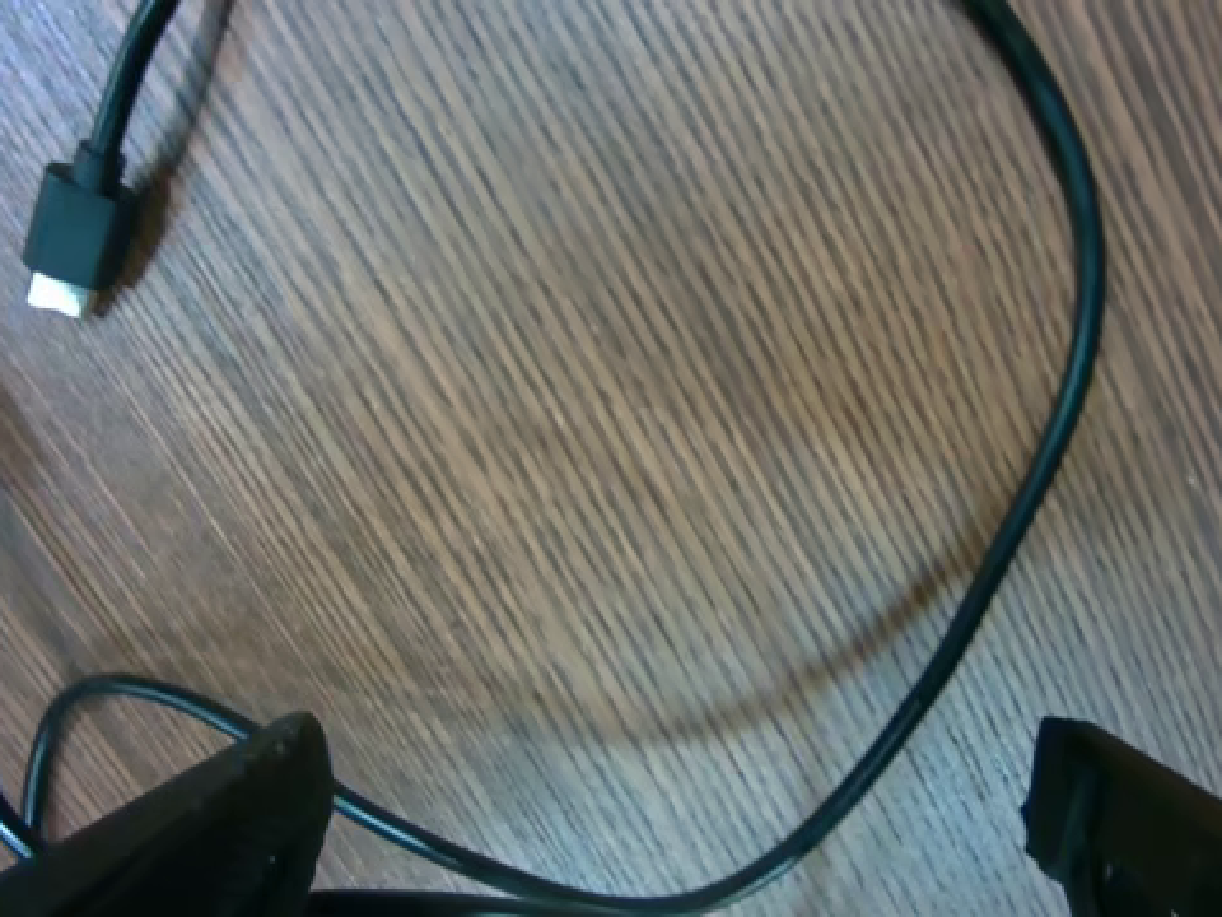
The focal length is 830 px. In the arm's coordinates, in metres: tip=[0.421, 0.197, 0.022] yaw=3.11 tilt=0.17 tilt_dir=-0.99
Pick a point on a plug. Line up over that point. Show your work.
Plug: pixel (80, 233)
Where the gripper would land: (713, 625)
Gap right in the picture ≈ -0.090 m
Gap up in the picture ≈ 0.057 m
Picture right, in the arm's axes = (cos(yaw), sin(yaw)) = (cos(3.11), sin(3.11)) = (-1.000, 0.032)
Picture up, in the arm's axes = (-sin(yaw), cos(yaw)) = (-0.032, -1.000)
Move = gap right · picture right + gap up · picture up = -0.090 · (-1.000, 0.032) + 0.057 · (-0.032, -1.000) = (0.088, -0.060) m
Target = tip + move = (0.421, 0.197) + (0.088, -0.060) = (0.509, 0.137) m
Distance to move = √(0.088² + (-0.060)²) = 0.107 m
Lined up before the move (within 0.02 m)? 0.107 ≥ 0.02, so no
